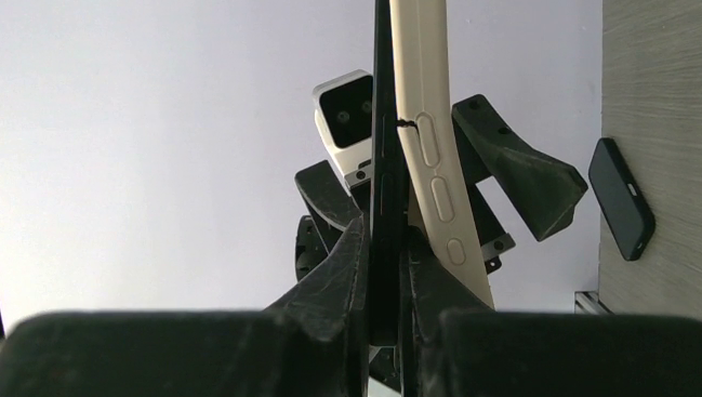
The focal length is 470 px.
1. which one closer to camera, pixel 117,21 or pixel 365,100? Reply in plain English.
Pretty sure it's pixel 365,100.
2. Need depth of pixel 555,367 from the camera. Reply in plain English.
Roughly 3.1 cm from the viewpoint.
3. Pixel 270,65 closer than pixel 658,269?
no
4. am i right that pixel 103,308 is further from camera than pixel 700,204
yes
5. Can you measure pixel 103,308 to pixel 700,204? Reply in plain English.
Estimated: 83.1 cm.
